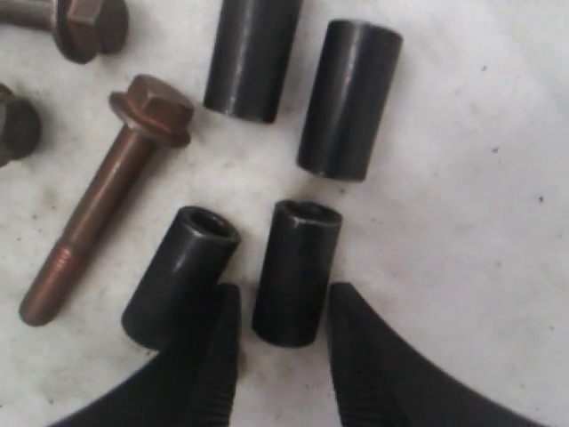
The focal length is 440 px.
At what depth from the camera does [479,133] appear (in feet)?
0.38

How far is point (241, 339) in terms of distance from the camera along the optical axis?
129 millimetres

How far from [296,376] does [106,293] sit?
61mm

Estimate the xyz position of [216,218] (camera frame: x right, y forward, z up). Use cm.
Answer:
(-1.8, 11.6, -0.7)

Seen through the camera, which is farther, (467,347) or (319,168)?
(467,347)

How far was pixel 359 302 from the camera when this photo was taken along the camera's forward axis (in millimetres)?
102

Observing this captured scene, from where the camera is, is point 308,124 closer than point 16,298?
Yes

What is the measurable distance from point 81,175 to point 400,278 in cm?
9.3

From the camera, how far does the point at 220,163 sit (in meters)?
0.12

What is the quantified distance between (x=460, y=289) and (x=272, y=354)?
0.190ft

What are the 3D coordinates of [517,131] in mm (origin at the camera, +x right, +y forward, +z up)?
(61, 116, 16)

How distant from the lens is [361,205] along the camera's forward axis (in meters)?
0.12

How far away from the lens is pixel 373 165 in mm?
117

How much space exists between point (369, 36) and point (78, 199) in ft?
0.28

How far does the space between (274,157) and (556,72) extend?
0.248 ft

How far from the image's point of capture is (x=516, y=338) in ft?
0.42

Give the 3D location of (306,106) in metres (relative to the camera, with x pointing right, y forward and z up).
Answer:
(0.006, 0.114, 0.023)

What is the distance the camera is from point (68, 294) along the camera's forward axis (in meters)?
0.12

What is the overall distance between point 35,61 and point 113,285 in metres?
0.06

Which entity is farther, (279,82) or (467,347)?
(467,347)

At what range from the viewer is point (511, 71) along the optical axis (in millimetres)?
112
